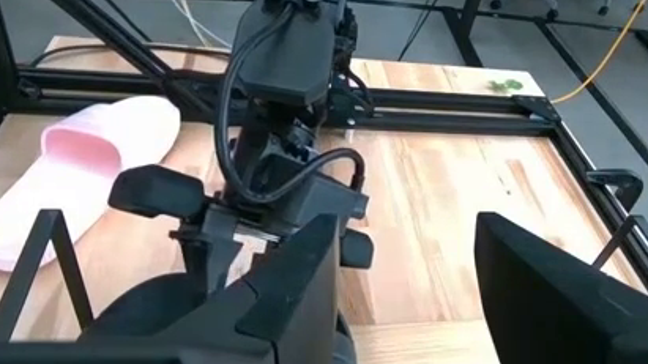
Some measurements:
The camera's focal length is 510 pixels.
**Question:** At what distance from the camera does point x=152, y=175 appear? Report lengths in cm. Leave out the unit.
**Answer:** 31.7

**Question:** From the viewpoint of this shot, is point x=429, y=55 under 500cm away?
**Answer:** yes

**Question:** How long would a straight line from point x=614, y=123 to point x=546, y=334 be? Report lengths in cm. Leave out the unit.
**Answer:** 274.6

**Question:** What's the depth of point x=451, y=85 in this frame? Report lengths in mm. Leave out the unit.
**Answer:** 798

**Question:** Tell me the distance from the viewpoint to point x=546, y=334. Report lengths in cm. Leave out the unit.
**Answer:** 7.4

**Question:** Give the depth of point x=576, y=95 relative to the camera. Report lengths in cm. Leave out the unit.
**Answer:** 256.3

